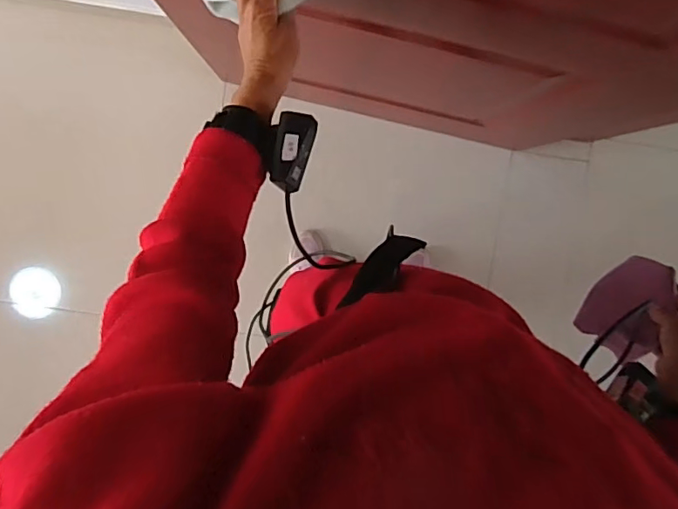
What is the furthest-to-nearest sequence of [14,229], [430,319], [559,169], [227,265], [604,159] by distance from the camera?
[604,159], [14,229], [559,169], [227,265], [430,319]

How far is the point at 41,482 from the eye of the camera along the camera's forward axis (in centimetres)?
19.0

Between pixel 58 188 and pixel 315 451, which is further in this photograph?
pixel 58 188

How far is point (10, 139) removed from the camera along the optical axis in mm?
1492

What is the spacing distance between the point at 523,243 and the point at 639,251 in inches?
32.89

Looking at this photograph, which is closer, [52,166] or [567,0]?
[567,0]

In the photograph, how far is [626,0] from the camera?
927 mm

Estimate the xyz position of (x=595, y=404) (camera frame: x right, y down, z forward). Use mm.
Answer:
(159, 93, 319)

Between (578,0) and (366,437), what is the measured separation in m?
1.064

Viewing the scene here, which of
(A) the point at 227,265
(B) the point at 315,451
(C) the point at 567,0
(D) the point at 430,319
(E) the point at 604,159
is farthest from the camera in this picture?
(E) the point at 604,159

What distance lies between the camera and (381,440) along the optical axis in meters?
0.249

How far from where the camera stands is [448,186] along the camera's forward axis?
142.3 cm

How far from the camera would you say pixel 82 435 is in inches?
7.94

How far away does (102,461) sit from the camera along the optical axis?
19.4cm

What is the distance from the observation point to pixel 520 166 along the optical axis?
1.390 m

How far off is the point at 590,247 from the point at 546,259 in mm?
125

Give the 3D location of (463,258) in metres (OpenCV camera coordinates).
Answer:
(0.348, 0.011, 1.441)

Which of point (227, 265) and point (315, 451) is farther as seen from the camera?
point (227, 265)

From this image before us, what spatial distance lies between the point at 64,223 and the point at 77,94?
0.414 m

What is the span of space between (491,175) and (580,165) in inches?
9.50

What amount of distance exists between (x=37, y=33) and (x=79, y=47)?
0.366 ft

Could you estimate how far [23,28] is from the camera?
1416 mm

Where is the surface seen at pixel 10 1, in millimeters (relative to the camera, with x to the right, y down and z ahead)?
(-881, -680, 1380)
